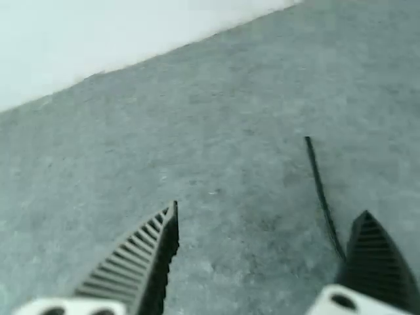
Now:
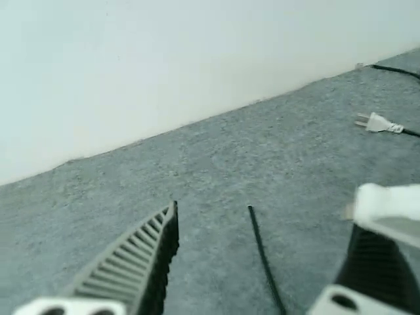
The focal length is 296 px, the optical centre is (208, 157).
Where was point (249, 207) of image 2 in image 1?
[306, 138]
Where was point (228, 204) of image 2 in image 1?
[278, 132]
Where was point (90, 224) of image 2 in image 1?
[126, 148]
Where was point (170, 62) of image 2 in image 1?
out of view
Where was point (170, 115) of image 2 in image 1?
[205, 18]
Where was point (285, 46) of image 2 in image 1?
out of view
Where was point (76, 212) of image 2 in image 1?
[109, 135]
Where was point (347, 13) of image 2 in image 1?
out of view
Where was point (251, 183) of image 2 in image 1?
[306, 105]
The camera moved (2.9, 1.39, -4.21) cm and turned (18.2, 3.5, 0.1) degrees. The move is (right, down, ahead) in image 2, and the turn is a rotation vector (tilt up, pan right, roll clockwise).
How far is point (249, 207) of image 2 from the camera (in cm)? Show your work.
Same point in image 1: (306, 138)
Lens distortion: small
With the camera's turn undone = (306, 138) rotated by (-18.2, -3.5, -0.1) degrees = (289, 233)
Parallax in x = 289 − 249 = 40 px
Pixels from centre = 289 − 208 = 81 px
Depth = (focal length × move right − pixels from centre × move ahead) ÷ parallax = (296 × 2.9 − 81 × (-4.21)) ÷ 40 = (858.4 − (-341.01)) ÷ 40 = 1199.41 ÷ 40 = 30.0 cm
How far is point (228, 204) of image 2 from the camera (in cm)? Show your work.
Same point in image 1: (278, 132)
Lens distortion: small
With the camera's turn undone = (278, 132) rotated by (-18.2, -3.5, -0.1) degrees = (260, 227)
Parallax in x = 260 − 228 = 32 px
Pixels from centre = 260 − 208 = 52 px
Depth = (focal length × move right − pixels from centre × move ahead) ÷ parallax = (296 × 2.9 − 52 × (-4.21)) ÷ 32 = (858.4 − (-218.92)) ÷ 32 = 1077.32 ÷ 32 = 33.7 cm
